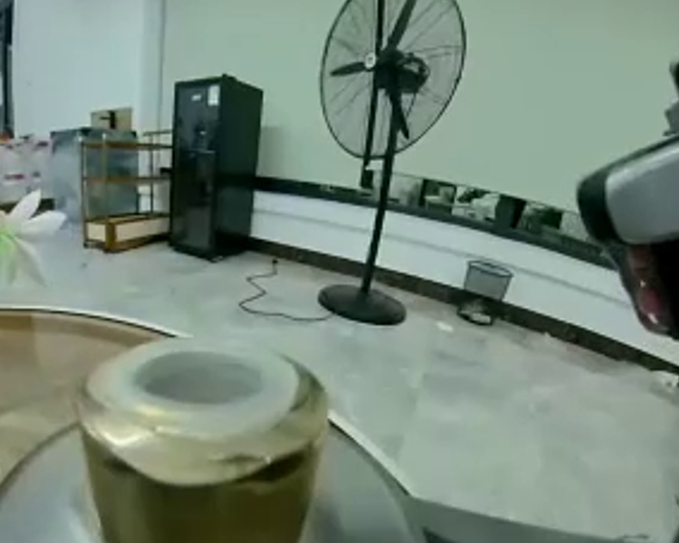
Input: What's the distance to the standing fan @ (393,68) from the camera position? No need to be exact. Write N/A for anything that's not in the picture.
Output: 5 ft.
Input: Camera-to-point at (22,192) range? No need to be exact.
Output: 8 ft.
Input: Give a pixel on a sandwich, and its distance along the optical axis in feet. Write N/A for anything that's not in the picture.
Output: N/A
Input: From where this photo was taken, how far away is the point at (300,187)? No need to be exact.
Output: 8 ft.
